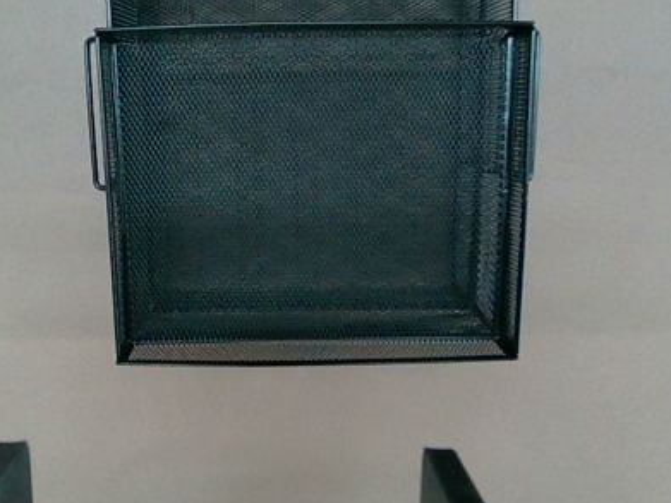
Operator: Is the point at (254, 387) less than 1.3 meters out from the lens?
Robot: yes
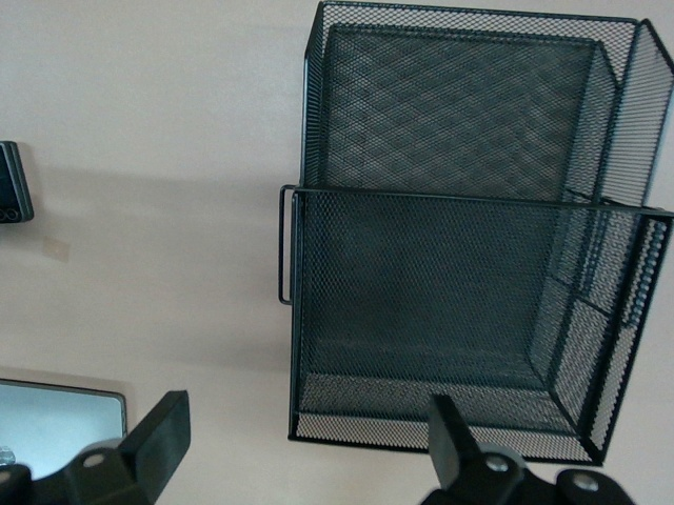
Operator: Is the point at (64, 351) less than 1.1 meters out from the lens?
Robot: yes
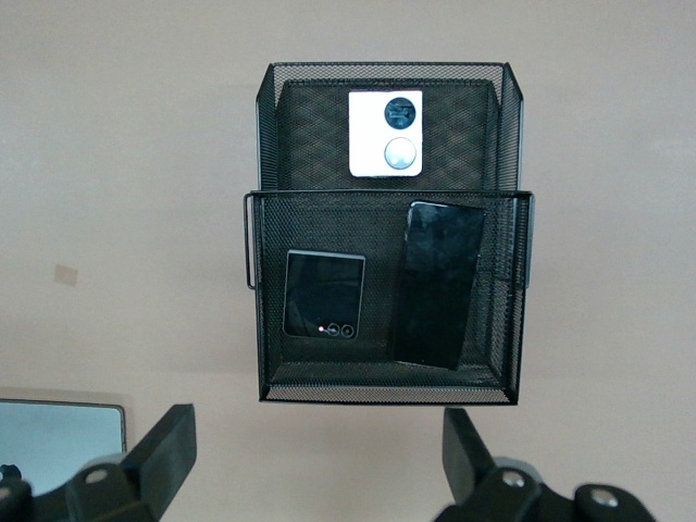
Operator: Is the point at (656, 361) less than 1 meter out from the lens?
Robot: yes
